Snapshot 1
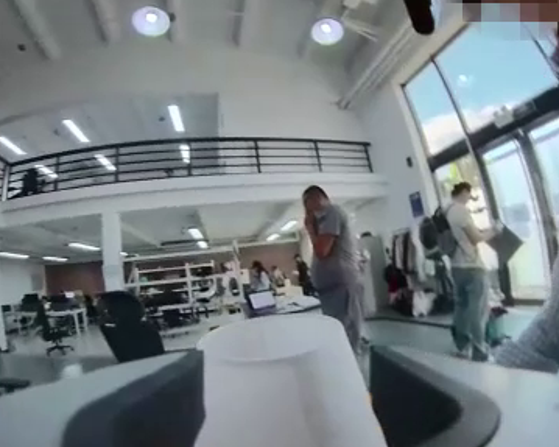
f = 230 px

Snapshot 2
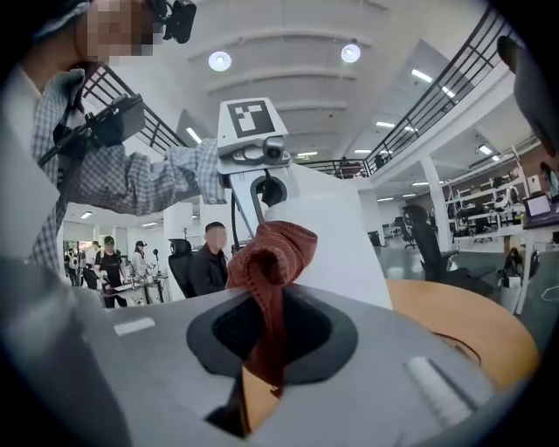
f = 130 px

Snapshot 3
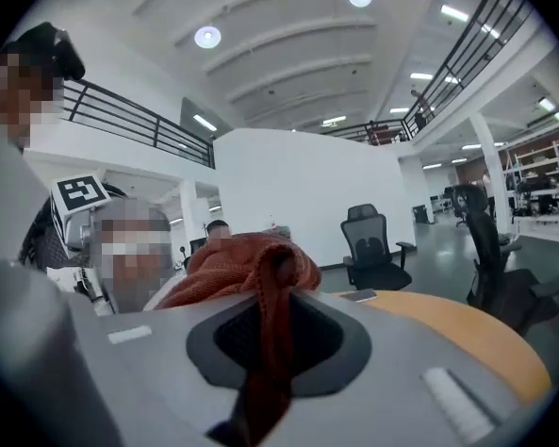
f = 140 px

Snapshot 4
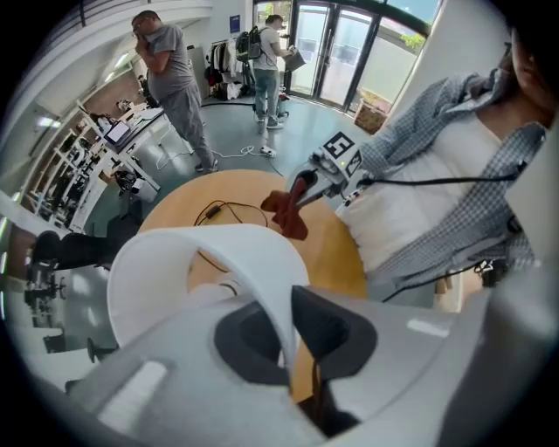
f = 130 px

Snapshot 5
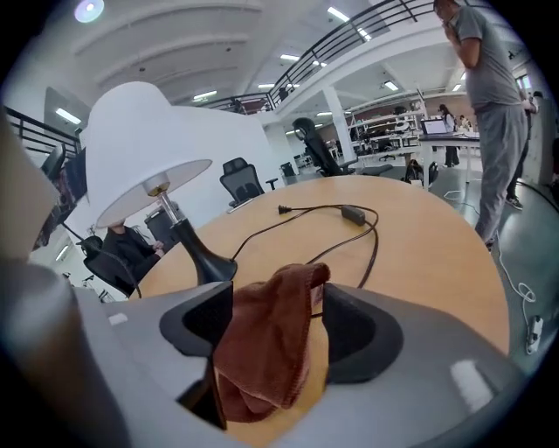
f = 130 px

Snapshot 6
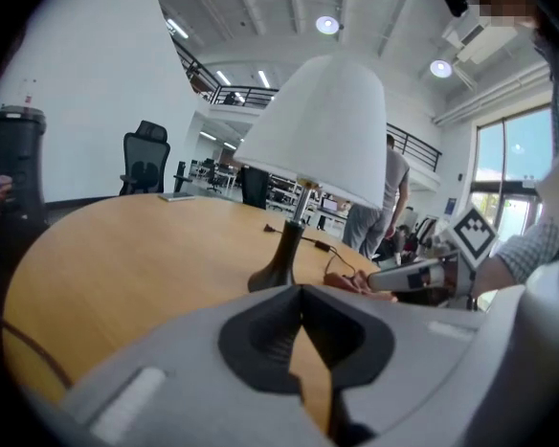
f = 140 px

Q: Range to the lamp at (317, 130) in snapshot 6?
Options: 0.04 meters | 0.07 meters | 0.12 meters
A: 0.12 meters
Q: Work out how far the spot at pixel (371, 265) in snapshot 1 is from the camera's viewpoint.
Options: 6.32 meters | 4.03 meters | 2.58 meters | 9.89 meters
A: 4.03 meters
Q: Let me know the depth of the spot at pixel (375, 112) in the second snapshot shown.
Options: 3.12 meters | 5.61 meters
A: 3.12 meters
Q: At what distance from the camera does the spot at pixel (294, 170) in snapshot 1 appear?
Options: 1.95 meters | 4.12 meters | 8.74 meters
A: 4.12 meters
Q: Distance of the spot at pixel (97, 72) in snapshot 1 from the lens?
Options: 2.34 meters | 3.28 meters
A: 3.28 meters
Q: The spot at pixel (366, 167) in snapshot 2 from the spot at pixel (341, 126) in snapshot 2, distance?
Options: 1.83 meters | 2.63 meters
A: 1.83 meters
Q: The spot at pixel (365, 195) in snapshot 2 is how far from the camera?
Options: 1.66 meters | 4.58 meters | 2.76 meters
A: 4.58 meters
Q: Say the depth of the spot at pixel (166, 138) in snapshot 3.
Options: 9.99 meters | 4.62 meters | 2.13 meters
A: 2.13 meters
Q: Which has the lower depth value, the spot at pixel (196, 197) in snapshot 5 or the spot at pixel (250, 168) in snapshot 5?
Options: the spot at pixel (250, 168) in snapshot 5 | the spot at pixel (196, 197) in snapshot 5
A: the spot at pixel (250, 168) in snapshot 5
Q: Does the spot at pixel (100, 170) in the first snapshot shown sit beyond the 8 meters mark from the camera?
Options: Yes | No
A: No
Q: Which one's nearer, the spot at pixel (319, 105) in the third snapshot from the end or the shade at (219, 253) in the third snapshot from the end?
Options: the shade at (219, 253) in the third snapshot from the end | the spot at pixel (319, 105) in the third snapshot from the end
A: the shade at (219, 253) in the third snapshot from the end
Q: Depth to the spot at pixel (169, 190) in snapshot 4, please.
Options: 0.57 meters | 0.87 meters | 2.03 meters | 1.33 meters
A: 1.33 meters
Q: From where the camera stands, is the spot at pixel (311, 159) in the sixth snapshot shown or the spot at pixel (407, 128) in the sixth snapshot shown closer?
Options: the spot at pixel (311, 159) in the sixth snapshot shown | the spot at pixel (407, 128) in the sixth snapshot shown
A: the spot at pixel (311, 159) in the sixth snapshot shown
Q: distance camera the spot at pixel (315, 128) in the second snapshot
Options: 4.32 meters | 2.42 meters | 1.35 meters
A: 4.32 meters
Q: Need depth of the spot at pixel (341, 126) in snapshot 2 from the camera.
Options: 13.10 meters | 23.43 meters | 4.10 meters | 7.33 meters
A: 4.10 meters
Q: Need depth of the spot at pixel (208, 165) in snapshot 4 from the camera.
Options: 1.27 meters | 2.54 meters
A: 1.27 meters
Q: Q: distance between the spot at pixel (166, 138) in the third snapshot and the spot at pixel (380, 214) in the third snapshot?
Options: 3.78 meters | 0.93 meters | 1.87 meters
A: 3.78 meters
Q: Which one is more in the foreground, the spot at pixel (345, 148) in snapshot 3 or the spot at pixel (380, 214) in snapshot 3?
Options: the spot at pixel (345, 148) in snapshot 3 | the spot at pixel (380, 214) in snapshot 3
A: the spot at pixel (380, 214) in snapshot 3
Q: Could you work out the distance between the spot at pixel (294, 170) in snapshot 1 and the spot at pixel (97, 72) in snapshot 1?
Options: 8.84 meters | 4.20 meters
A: 4.20 meters
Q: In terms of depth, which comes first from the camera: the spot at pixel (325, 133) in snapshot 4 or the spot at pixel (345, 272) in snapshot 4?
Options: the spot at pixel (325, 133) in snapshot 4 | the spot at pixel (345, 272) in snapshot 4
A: the spot at pixel (345, 272) in snapshot 4
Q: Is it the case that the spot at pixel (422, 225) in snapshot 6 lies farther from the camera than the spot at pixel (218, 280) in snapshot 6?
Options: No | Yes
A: Yes
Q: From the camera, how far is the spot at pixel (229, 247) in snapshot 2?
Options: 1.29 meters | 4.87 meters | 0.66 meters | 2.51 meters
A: 2.51 meters
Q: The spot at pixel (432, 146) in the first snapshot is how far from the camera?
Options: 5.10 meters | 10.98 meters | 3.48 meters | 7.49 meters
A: 3.48 meters
